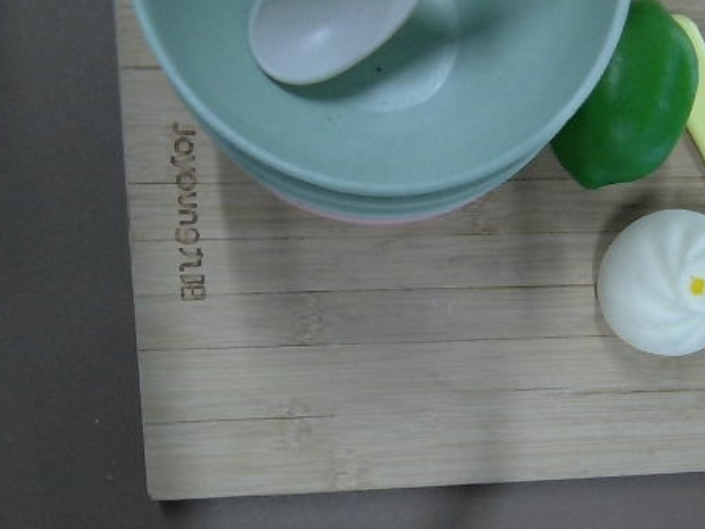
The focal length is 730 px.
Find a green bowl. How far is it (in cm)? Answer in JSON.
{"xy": [496, 57], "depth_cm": 24.1}
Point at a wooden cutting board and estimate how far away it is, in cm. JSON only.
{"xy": [323, 355], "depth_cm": 31.1}
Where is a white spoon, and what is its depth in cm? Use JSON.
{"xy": [315, 26], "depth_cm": 23.2}
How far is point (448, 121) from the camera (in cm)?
23.8
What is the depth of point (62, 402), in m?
0.319
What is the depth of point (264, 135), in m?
0.218
